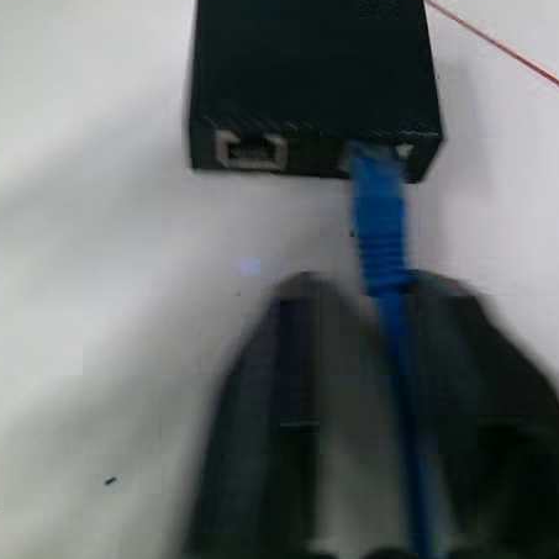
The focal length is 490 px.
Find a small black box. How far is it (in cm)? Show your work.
Position in the image: (307, 69)
Edges: (193, 72), (434, 88)
Apparent span = sqrt((434 - 193)**2 + (88 - 72)**2) = 242 px
Actual span ~ 5.1 cm
Distance from the camera = focal length * actual span / apparent span = 490 * 5.1 / 242 = 10.3 cm
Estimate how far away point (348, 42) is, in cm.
10.2
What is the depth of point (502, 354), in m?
0.073
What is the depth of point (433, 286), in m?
0.087
